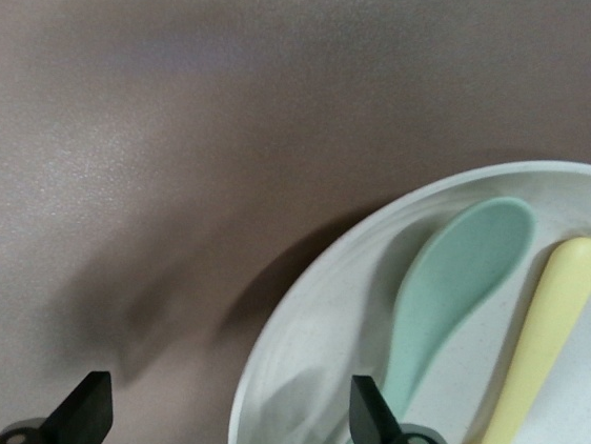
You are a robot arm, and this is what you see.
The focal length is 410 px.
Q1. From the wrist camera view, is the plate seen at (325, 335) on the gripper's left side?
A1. nope

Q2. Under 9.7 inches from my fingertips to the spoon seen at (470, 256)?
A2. yep

